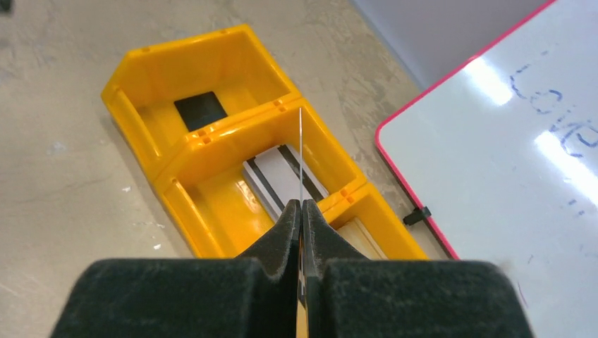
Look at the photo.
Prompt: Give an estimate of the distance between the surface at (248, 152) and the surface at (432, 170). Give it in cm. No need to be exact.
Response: 23 cm

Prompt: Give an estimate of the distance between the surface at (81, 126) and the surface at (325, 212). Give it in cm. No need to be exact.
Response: 29 cm

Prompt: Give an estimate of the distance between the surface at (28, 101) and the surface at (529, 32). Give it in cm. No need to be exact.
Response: 57 cm

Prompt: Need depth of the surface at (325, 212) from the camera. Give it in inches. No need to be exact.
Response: 11 in

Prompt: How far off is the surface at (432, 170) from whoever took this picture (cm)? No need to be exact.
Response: 39 cm

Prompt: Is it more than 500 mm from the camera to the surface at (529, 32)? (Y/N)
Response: N

